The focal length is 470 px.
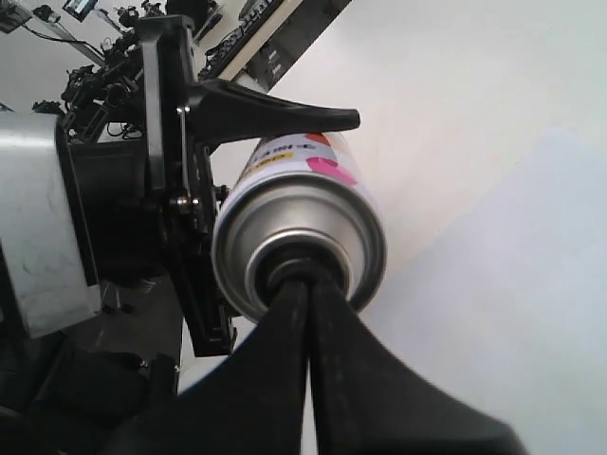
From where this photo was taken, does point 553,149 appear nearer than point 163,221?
No

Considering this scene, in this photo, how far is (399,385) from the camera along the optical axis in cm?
6.9

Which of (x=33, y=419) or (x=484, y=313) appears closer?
(x=484, y=313)

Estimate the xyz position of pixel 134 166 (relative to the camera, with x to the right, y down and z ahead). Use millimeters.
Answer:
(-74, -19, 207)

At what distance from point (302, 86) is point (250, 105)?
579mm

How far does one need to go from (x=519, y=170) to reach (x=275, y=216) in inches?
10.09

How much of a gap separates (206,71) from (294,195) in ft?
4.91

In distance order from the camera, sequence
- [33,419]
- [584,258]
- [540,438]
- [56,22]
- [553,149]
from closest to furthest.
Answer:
[540,438] < [584,258] < [553,149] < [33,419] < [56,22]

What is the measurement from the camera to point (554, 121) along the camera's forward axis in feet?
1.09

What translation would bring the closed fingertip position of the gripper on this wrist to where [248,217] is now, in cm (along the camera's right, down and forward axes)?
(-1.7, -3.1, 1.4)

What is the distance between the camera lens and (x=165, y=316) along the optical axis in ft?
8.24

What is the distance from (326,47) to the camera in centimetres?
77.3

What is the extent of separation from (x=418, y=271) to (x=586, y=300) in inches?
4.58

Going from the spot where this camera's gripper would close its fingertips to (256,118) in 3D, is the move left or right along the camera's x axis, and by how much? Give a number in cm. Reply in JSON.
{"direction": "left", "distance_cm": 2.1}

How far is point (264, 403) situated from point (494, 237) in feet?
0.93

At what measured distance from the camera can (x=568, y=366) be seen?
0.23 meters

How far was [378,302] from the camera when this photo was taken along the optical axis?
35.7 cm

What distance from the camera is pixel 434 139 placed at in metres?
0.42

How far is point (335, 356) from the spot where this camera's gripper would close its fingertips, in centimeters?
4.2

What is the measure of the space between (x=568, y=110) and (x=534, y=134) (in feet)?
0.09

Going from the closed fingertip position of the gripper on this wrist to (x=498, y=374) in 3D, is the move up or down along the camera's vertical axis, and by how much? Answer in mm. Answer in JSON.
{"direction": "down", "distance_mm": 58}

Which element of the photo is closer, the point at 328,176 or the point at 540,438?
the point at 328,176

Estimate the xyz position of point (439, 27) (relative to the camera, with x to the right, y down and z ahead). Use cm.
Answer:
(15.6, -20.5, 53.5)

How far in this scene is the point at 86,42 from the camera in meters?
3.58

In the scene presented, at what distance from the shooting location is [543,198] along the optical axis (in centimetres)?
30.2

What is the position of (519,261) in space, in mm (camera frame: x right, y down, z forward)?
(133, 32, 289)

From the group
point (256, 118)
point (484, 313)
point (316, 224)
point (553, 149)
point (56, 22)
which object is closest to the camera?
point (316, 224)
